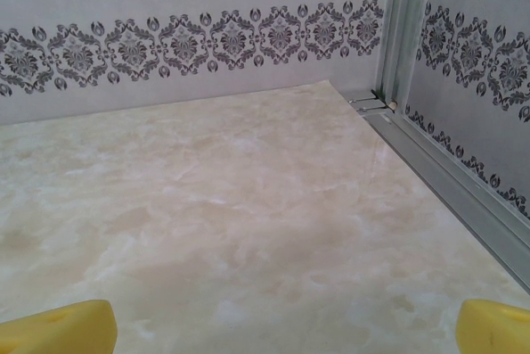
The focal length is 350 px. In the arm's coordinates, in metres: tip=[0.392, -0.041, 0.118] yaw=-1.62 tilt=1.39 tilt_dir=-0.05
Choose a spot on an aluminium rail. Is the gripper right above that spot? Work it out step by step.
Aluminium rail: at (472, 208)
Spot straight below the gripper: below the picture
Gap right in the picture ≈ 0.163 m
Gap up in the picture ≈ 0.175 m
Picture right, in the arm's axes = (cos(yaw), sin(yaw)) = (cos(-1.62), sin(-1.62)) = (-0.049, -0.999)
Picture up, in the arm's axes = (-sin(yaw), cos(yaw)) = (0.999, -0.049)
Move = gap right × picture right + gap up × picture up = 0.163 × (-0.049, -0.999) + 0.175 × (0.999, -0.049) = (0.167, -0.171) m
Goal = tip + move = (0.392, -0.041) + (0.167, -0.171) = (0.559, -0.212) m
Length of the move = √(0.167² + (-0.171)²) = 0.239 m
Lined up (within 0.02 m)? 0.239 ≥ 0.02, so no
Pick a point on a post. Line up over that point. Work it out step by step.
Post: at (401, 29)
Spot straight below the gripper: below the picture
Gap right in the picture ≈ 0.139 m
Gap up in the picture ≈ 0.388 m
Picture right, in the arm's axes = (cos(yaw), sin(yaw)) = (cos(-1.62), sin(-1.62)) = (-0.049, -0.999)
Picture up, in the arm's axes = (-sin(yaw), cos(yaw)) = (0.999, -0.049)
Move = gap right × picture right + gap up × picture up = 0.139 × (-0.049, -0.999) + 0.388 × (0.999, -0.049) = (0.381, -0.158) m
Goal = tip + move = (0.392, -0.041) + (0.381, -0.158) = (0.773, -0.199) m
Length of the move = √(0.381² + (-0.158)²) = 0.412 m
Already lined up (within 0.02 m)? 0.412 ≥ 0.02, so no
